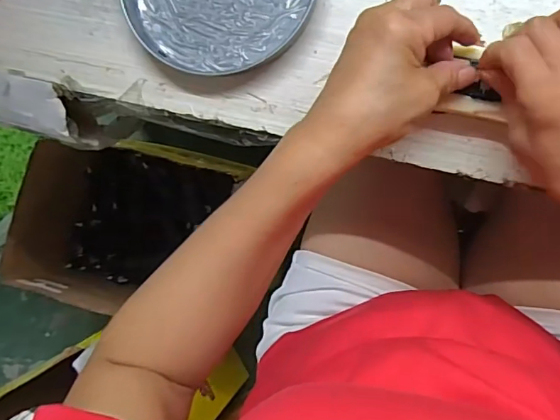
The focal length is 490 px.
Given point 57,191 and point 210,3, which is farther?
point 57,191

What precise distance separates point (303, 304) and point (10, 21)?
13.40 inches

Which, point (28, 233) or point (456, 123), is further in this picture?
point (28, 233)

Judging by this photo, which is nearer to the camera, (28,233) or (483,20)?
(483,20)

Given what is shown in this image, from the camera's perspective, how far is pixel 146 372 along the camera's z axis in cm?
29.8

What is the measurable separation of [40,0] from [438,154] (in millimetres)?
329

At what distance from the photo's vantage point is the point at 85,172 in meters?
0.82

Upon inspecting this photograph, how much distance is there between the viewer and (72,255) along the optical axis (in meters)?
0.85

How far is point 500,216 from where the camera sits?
494mm

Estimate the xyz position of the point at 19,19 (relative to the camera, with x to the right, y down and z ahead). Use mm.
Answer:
(-202, -152, 401)

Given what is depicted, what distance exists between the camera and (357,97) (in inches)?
9.58

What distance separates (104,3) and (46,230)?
49.8 centimetres

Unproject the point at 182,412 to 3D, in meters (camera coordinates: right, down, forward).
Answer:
(-0.056, 0.120, 0.316)

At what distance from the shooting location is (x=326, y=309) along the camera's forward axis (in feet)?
1.49

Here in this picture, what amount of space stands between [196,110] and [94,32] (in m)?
0.10

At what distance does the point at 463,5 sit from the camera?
308 mm

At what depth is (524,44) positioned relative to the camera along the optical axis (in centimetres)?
23.9

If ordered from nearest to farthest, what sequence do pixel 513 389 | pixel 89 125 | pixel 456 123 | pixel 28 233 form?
pixel 513 389 → pixel 456 123 → pixel 89 125 → pixel 28 233

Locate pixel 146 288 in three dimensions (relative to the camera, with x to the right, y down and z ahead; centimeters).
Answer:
(-7.7, 4.5, 31.1)

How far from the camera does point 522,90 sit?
0.780 feet

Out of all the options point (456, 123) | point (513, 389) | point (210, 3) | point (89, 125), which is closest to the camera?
point (513, 389)

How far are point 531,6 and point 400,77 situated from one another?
0.463 ft

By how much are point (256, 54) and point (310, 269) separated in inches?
8.78
